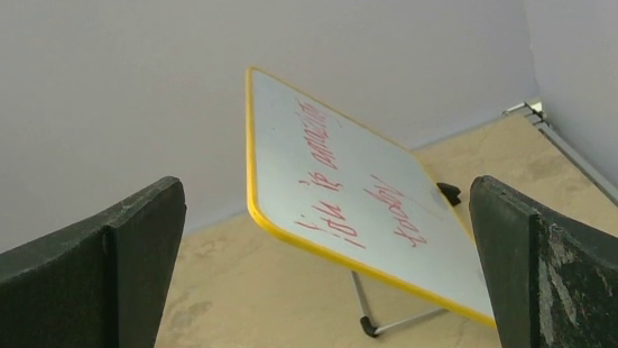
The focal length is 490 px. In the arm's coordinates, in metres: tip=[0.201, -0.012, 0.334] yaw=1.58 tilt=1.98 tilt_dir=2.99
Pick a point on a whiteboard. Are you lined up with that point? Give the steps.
Whiteboard: at (386, 218)
Going straight down, the gripper lands: below the image
Gap right in the image ≈ -0.016 m
Gap up in the image ≈ 0.228 m
Image right, in the arm's axes = (cos(yaw), sin(yaw)) = (cos(1.58), sin(1.58)) = (-0.009, 1.000)
Image up, in the arm's axes = (-sin(yaw), cos(yaw)) = (-1.000, -0.009)
Move = gap right × image right + gap up × image up = -0.016 × (-0.009, 1.000) + 0.228 × (-1.000, -0.009) = (-0.228, -0.018) m
Goal = tip + move = (0.201, -0.012) + (-0.228, -0.018) = (-0.027, -0.030) m
Length of the move = √((-0.228)² + (-0.018)²) = 0.229 m
Lined up (within 0.02 m)? 0.229 ≥ 0.02, so no
